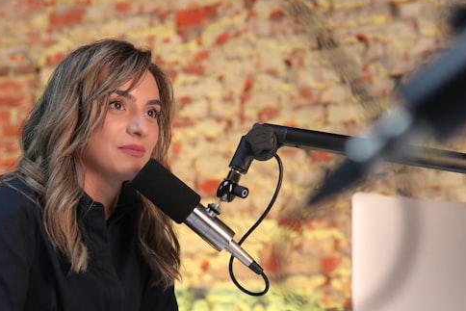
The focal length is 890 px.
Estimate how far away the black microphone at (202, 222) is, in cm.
90.0
